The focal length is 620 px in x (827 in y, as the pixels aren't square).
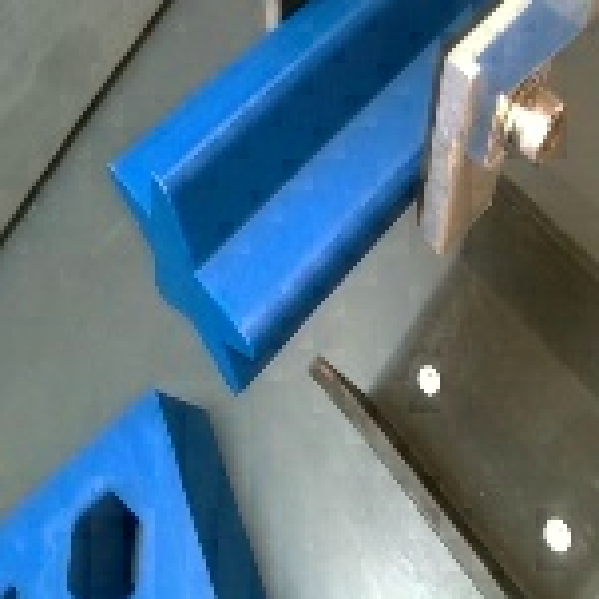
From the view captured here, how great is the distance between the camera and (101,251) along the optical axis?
1.323ft

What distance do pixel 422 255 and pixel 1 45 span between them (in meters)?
0.289

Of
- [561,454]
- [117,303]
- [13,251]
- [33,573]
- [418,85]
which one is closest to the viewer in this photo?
[418,85]

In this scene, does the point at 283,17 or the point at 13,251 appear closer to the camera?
the point at 283,17

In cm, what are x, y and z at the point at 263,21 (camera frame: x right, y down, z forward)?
(-2.3, -13.5, 39.8)

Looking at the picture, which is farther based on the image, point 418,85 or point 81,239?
point 81,239

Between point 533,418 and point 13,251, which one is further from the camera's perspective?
point 13,251

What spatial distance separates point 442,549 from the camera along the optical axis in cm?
28.8

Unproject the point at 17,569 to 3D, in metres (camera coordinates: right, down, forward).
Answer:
(-0.137, 0.099, 0.314)

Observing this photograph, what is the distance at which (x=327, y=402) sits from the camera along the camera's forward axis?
32.5 cm

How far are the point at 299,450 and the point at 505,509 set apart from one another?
10.5 cm

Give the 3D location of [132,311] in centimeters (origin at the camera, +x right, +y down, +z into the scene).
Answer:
(-10.1, 0.5, 38.4)

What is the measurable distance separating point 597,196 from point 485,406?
9.5cm

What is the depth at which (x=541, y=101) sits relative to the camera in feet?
0.355

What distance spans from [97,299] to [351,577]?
205 mm

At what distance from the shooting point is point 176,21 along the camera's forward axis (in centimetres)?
42.2

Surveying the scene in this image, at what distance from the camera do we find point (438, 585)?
0.938ft

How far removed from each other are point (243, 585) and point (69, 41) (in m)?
0.285

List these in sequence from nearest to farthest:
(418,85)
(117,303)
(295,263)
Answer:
(295,263) → (418,85) → (117,303)

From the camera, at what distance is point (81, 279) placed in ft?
1.328

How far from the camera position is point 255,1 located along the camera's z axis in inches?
15.73

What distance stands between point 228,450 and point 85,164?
188 mm

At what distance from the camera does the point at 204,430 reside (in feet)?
1.099
